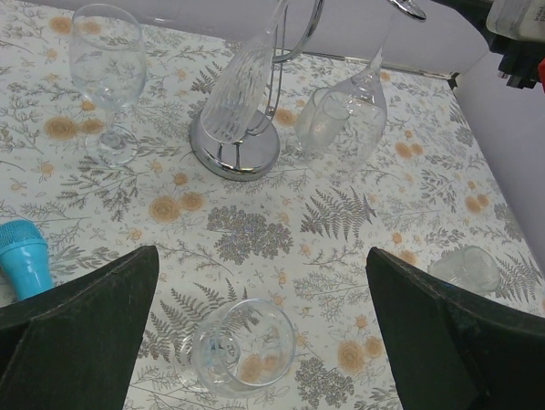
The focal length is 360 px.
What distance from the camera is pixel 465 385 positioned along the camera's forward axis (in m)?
0.08

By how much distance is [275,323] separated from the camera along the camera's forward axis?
18.48 inches

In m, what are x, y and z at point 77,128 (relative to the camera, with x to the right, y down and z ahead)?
(-0.274, -0.107, 0.495)

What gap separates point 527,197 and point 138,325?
35.48 inches

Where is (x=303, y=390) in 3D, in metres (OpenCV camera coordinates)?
(0.040, 0.234, 0.445)

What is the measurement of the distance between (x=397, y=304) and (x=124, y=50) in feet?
1.16

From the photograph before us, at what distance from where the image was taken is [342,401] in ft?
1.49

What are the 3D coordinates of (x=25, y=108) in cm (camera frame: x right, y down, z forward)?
(-33.8, -13.2, 48.1)

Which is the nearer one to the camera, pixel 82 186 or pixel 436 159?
pixel 82 186

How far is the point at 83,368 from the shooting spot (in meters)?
0.09

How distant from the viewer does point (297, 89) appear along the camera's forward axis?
70.1cm

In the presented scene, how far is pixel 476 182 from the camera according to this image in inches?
30.56

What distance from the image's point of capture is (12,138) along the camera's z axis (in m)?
0.46

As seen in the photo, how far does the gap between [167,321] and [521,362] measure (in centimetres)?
41.6

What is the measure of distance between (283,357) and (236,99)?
320mm

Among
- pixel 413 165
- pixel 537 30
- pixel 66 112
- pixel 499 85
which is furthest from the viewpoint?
pixel 499 85

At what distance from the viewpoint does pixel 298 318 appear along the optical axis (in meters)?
0.49

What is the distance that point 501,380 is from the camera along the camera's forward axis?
6.6 cm

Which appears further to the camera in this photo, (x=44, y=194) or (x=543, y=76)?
(x=44, y=194)

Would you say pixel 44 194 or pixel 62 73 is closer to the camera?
pixel 44 194

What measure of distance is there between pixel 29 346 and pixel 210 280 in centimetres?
40.6

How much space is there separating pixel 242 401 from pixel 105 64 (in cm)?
39.8

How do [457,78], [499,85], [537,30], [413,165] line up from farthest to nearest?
[457,78] > [499,85] > [413,165] > [537,30]
